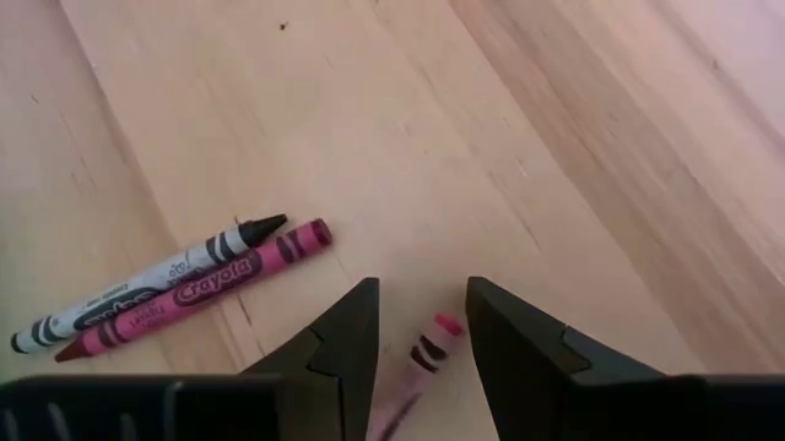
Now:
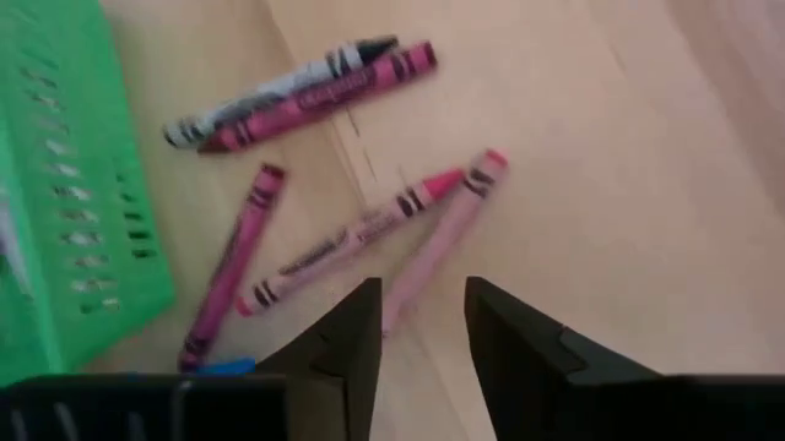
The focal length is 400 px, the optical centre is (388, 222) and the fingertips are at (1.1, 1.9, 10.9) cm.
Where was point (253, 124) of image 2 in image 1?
[121, 323]
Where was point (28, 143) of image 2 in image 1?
out of view
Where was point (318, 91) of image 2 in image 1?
[197, 282]
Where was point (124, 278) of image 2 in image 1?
out of view
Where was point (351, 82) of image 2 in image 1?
[234, 271]
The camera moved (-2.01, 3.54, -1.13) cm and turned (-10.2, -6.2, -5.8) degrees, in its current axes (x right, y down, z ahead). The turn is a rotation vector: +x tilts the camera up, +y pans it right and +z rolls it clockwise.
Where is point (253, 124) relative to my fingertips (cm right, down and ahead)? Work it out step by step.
Match in image 1: (121, 323)
Lens distortion: small
Corrected for the turn = (121, 323) rotated by (10.2, 6.2, 5.8) degrees = (180, 223)
Shift in y = 223 - 124 = 99 px
Pixels from centre = 223 - 222 = 1 px
Depth = (focal length * move down - pixels from centre * move ahead) / shift = (400 * 3.54 - 1 * (-1.13)) / 99 = (1416 - (-1.13)) / 99 = 1417.13 / 99 = 14.3 cm
Right of the camera = (x - centre x) * depth / focal length = (253 - 388) * 14.3 / 400 = -4.8 cm
Down from the camera = (y - centre y) * depth / focal length = (124 - 222) * 14.3 / 400 = -3.5 cm
From the fingertips = (right, down, depth) - fingertips = (-4.8, -3.5, 14.3) - (1.1, 1.9, 10.9) = (-5.9, -5.4, 3.4) cm
If I closed now, would that point be between the fingertips? no
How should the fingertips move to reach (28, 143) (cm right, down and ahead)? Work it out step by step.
Match in image 1: out of view, so can't triangulate
Depth by eye ~ 10.8 cm
Right of the camera ~ -9.9 cm
Down from the camera ~ -2.2 cm
From the fingertips = (right, down, depth) - fingertips = (-9.9, -2.2, 10.8) - (1.1, 1.9, 10.9) = (-11.0, -4.1, -0.1) cm
If I closed now, would that point be between the fingertips? no
